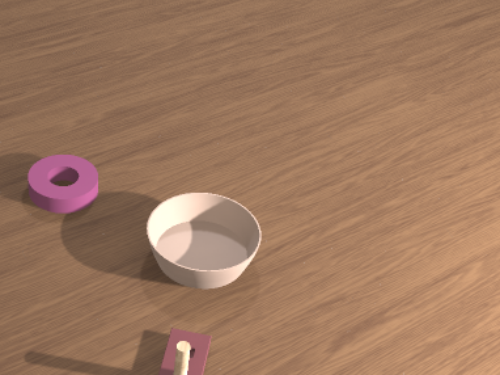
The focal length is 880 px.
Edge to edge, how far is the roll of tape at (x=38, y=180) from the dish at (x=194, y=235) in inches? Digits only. 3
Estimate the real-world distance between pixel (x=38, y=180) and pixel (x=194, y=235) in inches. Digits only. 7
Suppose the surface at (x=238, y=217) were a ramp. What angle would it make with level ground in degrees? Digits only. 74
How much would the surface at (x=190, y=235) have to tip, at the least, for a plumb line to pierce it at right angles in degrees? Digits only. 0
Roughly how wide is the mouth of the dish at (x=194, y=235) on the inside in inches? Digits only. 4
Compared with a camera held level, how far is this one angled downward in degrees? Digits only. 40
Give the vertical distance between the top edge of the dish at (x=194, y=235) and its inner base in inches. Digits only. 1
